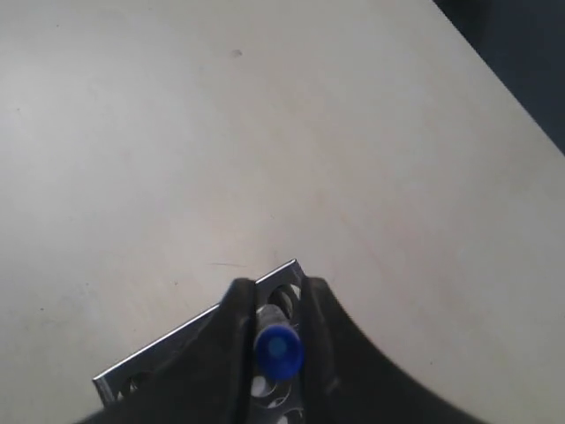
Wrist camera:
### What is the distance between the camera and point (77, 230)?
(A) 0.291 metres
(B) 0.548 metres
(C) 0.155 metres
(A) 0.291 metres

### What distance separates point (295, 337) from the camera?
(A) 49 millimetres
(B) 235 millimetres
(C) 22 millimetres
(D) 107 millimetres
(D) 107 millimetres

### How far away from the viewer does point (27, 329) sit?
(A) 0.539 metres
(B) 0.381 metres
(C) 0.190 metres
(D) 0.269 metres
(D) 0.269 metres

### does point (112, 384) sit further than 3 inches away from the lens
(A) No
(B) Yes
(B) Yes

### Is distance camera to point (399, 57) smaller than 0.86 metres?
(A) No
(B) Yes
(B) Yes

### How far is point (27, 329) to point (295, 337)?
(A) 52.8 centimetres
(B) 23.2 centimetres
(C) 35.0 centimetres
(B) 23.2 centimetres

